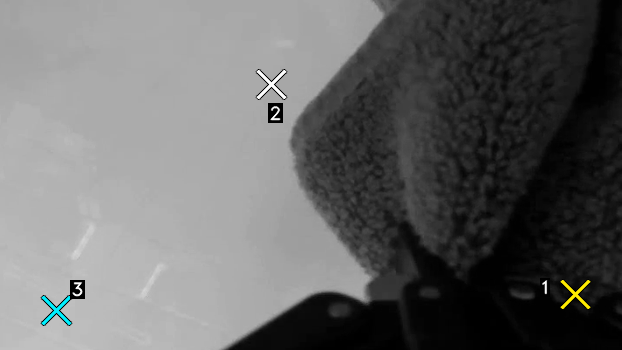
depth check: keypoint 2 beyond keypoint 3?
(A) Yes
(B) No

(A)

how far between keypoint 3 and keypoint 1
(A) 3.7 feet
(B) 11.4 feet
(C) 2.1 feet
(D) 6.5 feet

(A)

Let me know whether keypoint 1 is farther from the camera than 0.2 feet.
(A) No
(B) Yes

(B)

